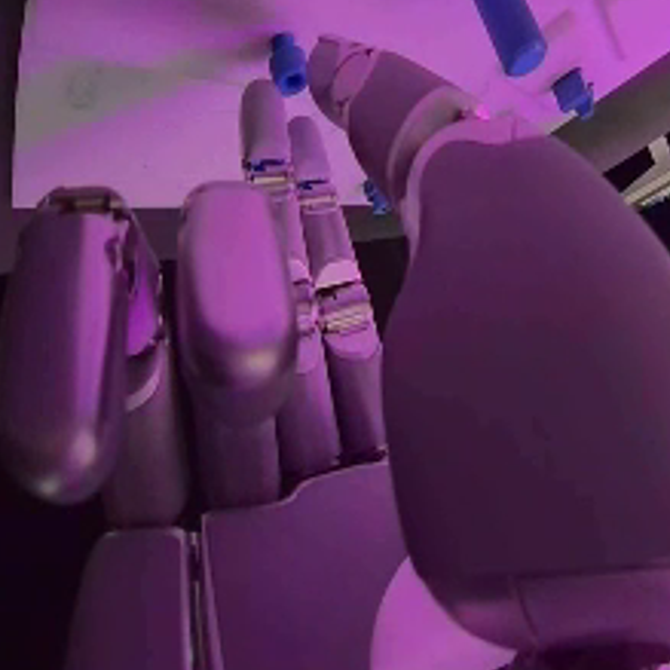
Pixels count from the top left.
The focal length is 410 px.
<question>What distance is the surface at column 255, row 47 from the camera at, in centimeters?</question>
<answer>14 cm</answer>
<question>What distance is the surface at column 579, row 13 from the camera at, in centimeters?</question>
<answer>16 cm</answer>
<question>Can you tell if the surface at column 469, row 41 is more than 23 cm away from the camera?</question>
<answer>No</answer>
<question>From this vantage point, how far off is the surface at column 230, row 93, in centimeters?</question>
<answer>16 cm</answer>
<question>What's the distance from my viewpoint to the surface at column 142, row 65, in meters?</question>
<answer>0.13 m</answer>
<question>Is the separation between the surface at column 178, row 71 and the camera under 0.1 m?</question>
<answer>No</answer>
